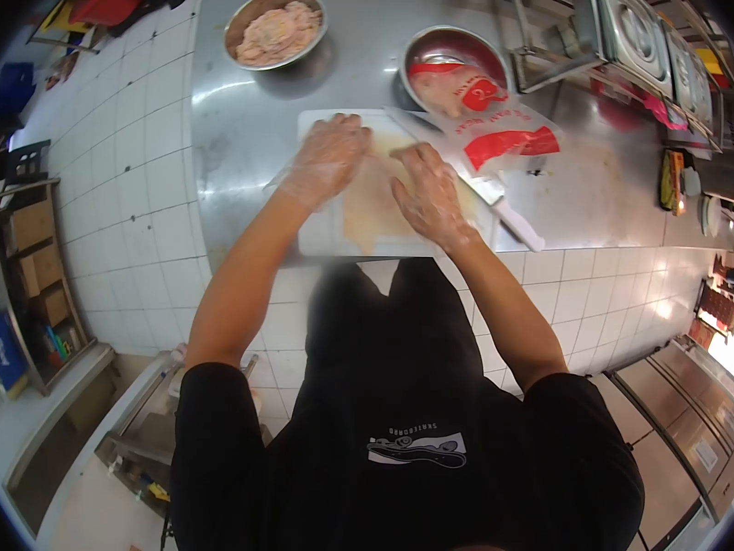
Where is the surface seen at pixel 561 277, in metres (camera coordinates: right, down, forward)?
(1.225, 0.004, 1.463)

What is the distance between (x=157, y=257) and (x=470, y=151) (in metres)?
1.768

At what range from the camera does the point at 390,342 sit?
1.057m

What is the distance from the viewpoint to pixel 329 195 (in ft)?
1.143

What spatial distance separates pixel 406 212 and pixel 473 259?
0.108m

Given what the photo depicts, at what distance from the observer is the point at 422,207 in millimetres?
352

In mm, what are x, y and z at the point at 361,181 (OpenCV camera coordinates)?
(-10, -152, 440)

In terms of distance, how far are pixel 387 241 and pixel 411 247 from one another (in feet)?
0.143

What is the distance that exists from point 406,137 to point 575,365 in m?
2.218

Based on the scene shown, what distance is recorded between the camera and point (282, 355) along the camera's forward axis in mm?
1621

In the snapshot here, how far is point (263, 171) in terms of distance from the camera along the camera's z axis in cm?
44.2

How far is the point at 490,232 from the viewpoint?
1.525ft

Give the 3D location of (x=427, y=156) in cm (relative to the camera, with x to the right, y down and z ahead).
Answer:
(8.1, -16.1, 34.9)

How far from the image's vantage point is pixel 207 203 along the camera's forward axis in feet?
1.489

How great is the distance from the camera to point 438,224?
0.349 metres

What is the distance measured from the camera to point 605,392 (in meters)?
1.722
